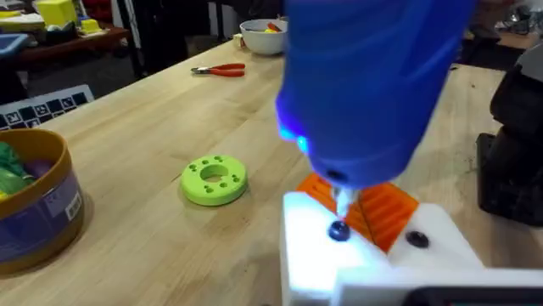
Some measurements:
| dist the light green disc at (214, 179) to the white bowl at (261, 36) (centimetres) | 51.5 |
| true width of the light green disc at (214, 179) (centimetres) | 8.9 |
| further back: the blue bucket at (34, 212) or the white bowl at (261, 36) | white bowl |
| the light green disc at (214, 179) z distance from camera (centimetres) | 43.4 |
